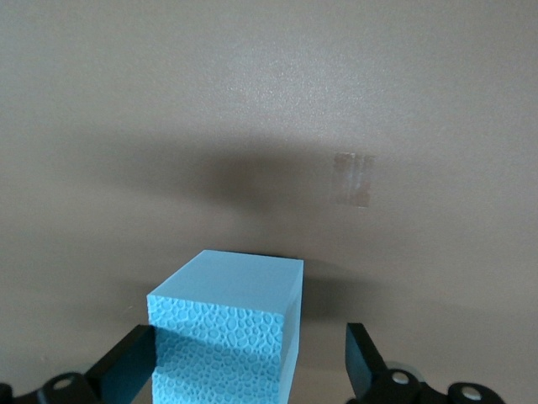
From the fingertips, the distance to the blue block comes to 3.4 centimeters.
